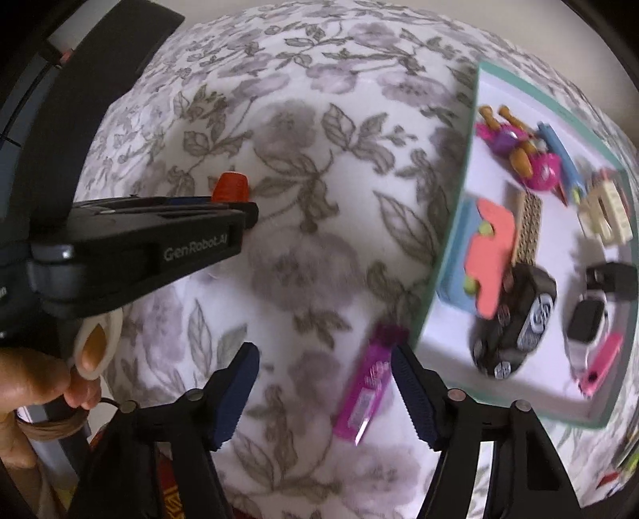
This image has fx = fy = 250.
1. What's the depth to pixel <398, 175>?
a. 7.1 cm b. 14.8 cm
b
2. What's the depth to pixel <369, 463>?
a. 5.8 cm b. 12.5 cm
b
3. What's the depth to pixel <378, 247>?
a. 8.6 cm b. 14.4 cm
b
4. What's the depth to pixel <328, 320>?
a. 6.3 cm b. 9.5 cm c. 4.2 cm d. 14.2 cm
d
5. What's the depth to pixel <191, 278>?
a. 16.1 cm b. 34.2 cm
a
